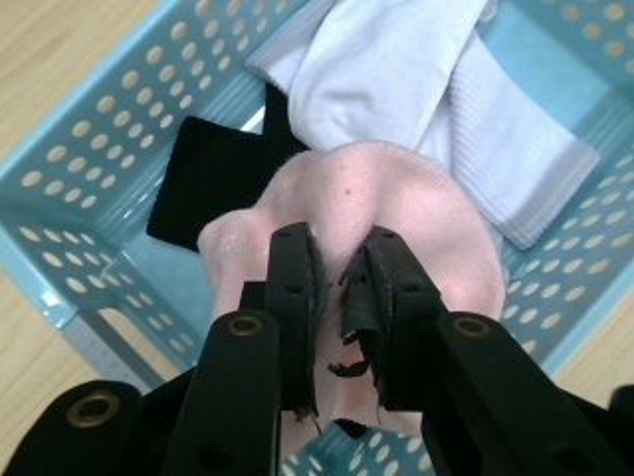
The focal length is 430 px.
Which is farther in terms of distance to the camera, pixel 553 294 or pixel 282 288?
pixel 553 294

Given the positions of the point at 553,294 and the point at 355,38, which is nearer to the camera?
the point at 553,294

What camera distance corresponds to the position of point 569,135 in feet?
0.815

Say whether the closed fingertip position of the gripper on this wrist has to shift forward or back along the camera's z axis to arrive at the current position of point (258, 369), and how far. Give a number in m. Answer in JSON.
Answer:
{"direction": "back", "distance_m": 0.052}

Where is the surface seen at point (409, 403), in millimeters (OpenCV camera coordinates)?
(17, 31, 82)

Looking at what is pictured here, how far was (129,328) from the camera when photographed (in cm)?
23.9

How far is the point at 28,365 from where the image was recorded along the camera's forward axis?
0.769 ft

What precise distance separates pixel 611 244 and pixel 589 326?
42 millimetres

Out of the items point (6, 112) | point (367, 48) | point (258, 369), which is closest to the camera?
point (258, 369)

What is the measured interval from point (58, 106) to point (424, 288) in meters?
0.162

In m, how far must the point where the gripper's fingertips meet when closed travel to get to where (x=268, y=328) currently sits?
0.045

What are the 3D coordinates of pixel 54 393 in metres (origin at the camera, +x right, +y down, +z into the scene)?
(-0.149, 0.088, 0.234)

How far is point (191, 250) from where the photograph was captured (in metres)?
0.242

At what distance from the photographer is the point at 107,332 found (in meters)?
0.165

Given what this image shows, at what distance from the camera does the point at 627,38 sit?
0.759ft

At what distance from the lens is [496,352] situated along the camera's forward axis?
67mm

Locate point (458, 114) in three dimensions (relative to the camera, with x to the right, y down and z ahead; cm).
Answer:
(7.7, -6.7, 23.7)

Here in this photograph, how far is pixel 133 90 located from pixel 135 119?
0.064 feet

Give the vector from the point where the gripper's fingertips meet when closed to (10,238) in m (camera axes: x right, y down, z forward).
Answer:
(-0.124, -0.006, 0.047)

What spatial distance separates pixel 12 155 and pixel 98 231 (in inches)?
3.08

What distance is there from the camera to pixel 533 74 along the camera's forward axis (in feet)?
0.848

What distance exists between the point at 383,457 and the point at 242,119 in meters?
0.192

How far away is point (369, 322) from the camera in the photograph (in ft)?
0.277

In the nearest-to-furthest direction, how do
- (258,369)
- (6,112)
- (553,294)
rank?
(258,369), (553,294), (6,112)

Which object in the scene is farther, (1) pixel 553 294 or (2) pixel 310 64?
(2) pixel 310 64

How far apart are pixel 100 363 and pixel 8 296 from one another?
0.416 ft

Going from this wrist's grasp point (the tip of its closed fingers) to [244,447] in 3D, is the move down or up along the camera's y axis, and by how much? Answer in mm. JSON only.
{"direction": "down", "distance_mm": 17}
